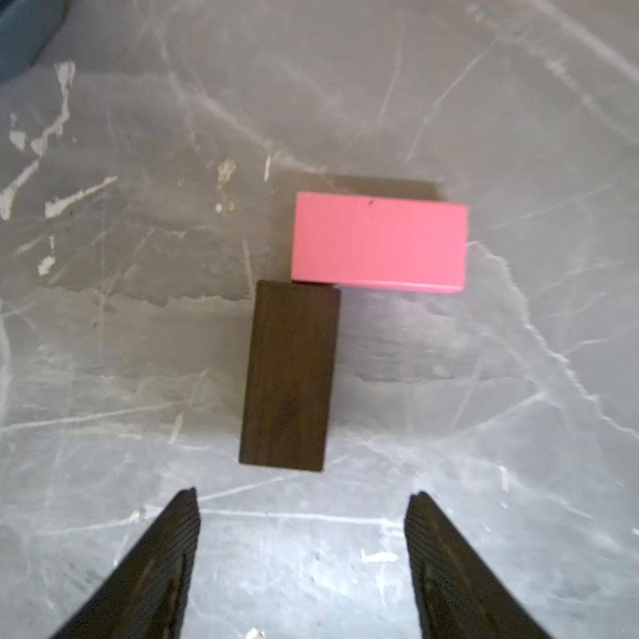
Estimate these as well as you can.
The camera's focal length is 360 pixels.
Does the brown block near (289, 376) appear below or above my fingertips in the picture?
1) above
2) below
1) above
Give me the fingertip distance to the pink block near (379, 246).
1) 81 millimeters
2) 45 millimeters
1) 81 millimeters
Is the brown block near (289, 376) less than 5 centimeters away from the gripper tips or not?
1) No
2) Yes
2) Yes
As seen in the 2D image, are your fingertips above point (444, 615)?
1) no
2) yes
2) yes
